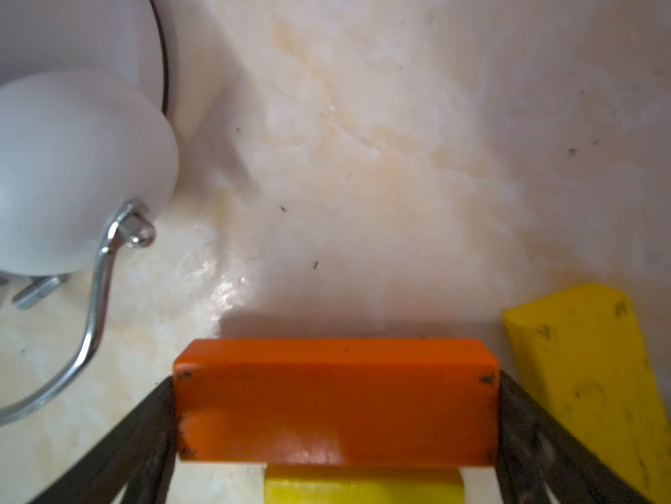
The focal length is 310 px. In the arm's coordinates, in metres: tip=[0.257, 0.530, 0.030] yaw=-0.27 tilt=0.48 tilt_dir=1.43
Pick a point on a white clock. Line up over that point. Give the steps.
White clock: at (43, 161)
Spot straight below the gripper: (324, 400)
Offset right in the image: about -0.050 m
Offset up in the image: about 0.060 m
Image right, in the arm's axes = (cos(yaw), sin(yaw)) = (cos(-0.27), sin(-0.27)) = (0.964, -0.267)
Image up, in the arm's axes = (-sin(yaw), cos(yaw)) = (0.267, 0.964)
Move = offset right * image right + offset up * image up = -0.050 * (0.964, -0.267) + 0.060 * (0.267, 0.964) = (-0.032, 0.071) m
Target = tip + move = (0.257, 0.530) + (-0.032, 0.071) = (0.225, 0.601) m
Length of the move = sqrt((-0.032)^2 + 0.071^2) = 0.078 m
Lined up before moving (within 0.02 m)? 0.078 >= 0.02, so no
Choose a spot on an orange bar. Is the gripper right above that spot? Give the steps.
Orange bar: at (334, 409)
Spot straight below the gripper: (324, 400)
Offset right in the image: about 0.003 m
Offset up in the image: about 0.003 m
Image right, in the arm's axes = (cos(yaw), sin(yaw)) = (cos(-0.27), sin(-0.27)) = (0.964, -0.267)
Image up, in the arm's axes = (-sin(yaw), cos(yaw)) = (0.267, 0.964)
Move = offset right * image right + offset up * image up = 0.003 * (0.964, -0.267) + 0.003 * (0.267, 0.964) = (0.004, 0.002) m
Target = tip + move = (0.257, 0.530) + (0.004, 0.002) = (0.261, 0.532) m
Length of the move = sqrt(0.004^2 + 0.002^2) = 0.004 m
Lined up (within 0.02 m)? 0.004 < 0.02, so yes
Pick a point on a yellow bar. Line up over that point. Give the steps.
Yellow bar: at (586, 380)
Spot straight below the gripper: (324, 400)
Offset right in the image: about 0.073 m
Offset up in the image: about 0.010 m
Image right, in the arm's axes = (cos(yaw), sin(yaw)) = (cos(-0.27), sin(-0.27)) = (0.964, -0.267)
Image up, in the arm's axes = (-sin(yaw), cos(yaw)) = (0.267, 0.964)
Move = offset right * image right + offset up * image up = 0.073 * (0.964, -0.267) + 0.010 * (0.267, 0.964) = (0.073, -0.010) m
Target = tip + move = (0.257, 0.530) + (0.073, -0.010) = (0.330, 0.520) m
Length of the move = sqrt(0.073^2 + (-0.010)^2) = 0.074 m
Lined up before moving (within 0.02 m)? 0.074 >= 0.02, so no
